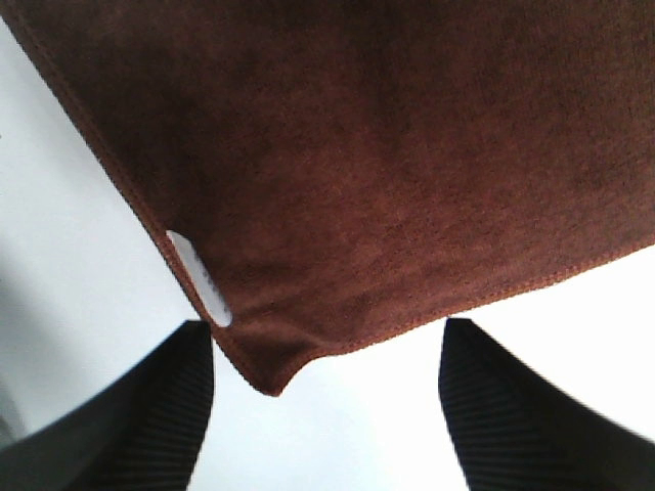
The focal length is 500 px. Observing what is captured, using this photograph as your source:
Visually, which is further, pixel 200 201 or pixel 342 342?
pixel 342 342

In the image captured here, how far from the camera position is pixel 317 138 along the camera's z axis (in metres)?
0.158

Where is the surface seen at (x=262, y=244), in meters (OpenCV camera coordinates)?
(-0.022, 0.007, 0.172)

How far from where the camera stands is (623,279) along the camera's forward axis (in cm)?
20.3

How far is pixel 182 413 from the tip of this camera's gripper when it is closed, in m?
0.037

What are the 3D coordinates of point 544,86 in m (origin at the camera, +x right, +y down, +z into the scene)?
(0.068, -0.043, 0.159)

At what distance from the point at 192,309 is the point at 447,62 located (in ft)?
0.405

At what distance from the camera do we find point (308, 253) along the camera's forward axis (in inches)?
6.91

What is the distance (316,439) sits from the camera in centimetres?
22.7

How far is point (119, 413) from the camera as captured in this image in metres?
0.078

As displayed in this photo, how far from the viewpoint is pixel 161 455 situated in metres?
0.086

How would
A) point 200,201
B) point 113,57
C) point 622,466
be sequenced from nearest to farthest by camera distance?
point 622,466 → point 113,57 → point 200,201

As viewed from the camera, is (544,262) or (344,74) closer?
(344,74)

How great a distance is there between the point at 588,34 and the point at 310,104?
8.6 centimetres

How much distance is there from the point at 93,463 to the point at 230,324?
120 mm

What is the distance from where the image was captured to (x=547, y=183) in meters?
0.173

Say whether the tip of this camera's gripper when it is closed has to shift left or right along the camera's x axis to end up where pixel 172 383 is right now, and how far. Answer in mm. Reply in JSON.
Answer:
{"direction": "left", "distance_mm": 27}

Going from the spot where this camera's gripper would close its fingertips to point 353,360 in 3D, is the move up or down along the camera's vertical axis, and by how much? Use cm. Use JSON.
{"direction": "down", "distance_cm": 2.5}

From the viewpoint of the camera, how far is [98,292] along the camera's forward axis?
18.1 centimetres

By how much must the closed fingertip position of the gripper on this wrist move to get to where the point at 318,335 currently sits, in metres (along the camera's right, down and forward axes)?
(-0.003, 0.011, 0.072)

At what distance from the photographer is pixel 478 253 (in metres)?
0.182

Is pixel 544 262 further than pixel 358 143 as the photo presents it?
Yes

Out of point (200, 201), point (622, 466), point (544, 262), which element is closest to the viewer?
point (622, 466)

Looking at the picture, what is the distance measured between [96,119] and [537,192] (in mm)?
144

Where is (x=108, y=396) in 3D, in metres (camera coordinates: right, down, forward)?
(-0.036, 0.028, 0.084)

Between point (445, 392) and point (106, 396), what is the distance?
72mm

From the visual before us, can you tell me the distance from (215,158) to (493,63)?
0.295 ft
